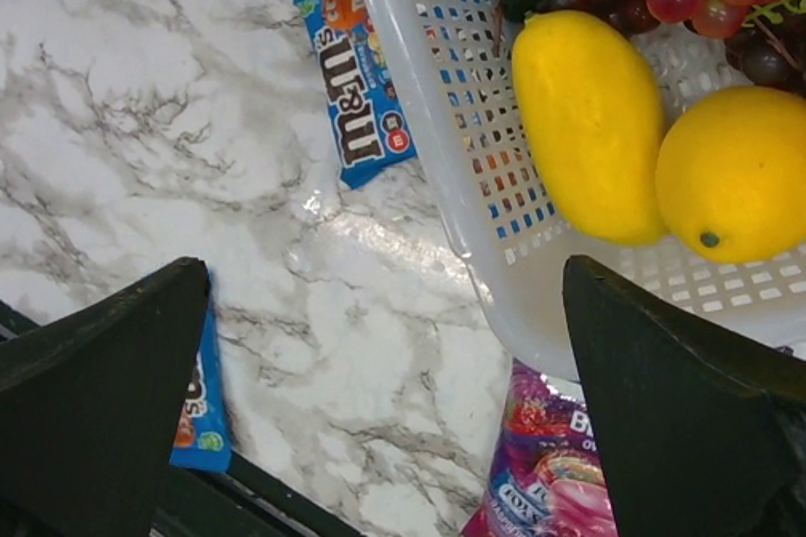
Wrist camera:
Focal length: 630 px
Distance, please: fingertips to the blue packet seen at (368, 127). Use centimetres. No need to be exact.
Answer: about 22 centimeters
Distance, please: fingertips to the purple candy bag seen at (542, 512). Use centimetres. No need to be exact.
Answer: about 26 centimeters
Distance, please: fingertips to the round yellow fruit seen at (746, 171). Use centimetres. No need to be exact.
Answer: about 16 centimeters
